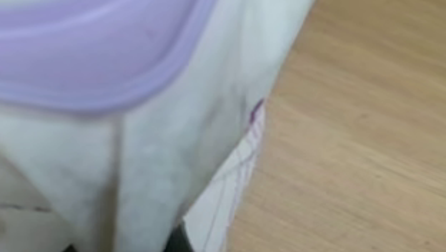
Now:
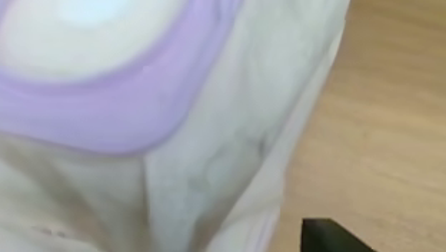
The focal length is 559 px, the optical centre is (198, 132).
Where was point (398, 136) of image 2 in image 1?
[399, 126]
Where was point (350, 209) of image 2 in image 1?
[339, 205]
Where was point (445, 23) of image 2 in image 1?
out of view
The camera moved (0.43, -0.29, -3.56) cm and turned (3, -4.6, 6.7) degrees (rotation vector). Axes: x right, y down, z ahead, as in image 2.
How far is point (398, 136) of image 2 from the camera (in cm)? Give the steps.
In image 1: (399, 126)
Lens distortion: small
Corrected for the turn = (399, 126) rotated by (-3, 4.6, -6.7) degrees = (451, 129)
Parallax in x = 451 - 398 = 53 px
Pixels from centre = 451 - 198 = 253 px
Depth = (focal length * move right - pixels from centre * move ahead) / parallax = (559 * 0.43 - 253 * (-3.56)) / 53 = (240.37 - (-900.68)) / 53 = 1141.05 / 53 = 21.5 cm
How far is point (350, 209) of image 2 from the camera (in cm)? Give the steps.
In image 1: (339, 205)
Lens distortion: small
Corrected for the turn = (339, 205) rotated by (-3, 4.6, -6.7) degrees = (399, 217)
Parallax in x = 399 - 350 = 49 px
Pixels from centre = 399 - 198 = 201 px
Depth = (focal length * move right - pixels from centre * move ahead) / parallax = (559 * 0.43 - 201 * (-3.56)) / 49 = (240.37 - (-715.56)) / 49 = 955.93 / 49 = 19.5 cm
